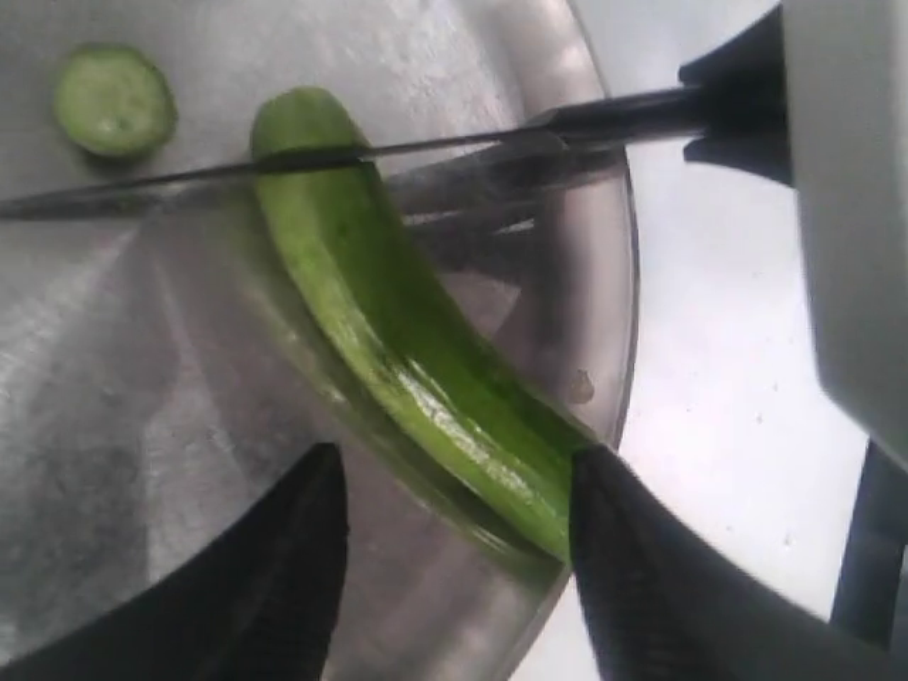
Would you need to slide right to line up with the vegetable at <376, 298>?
No
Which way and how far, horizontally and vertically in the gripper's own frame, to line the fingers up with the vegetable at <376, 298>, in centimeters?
Move 1.6 centimeters to the left and 2.6 centimeters up.
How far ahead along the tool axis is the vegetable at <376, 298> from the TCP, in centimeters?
2.9 centimeters from the fingertips.
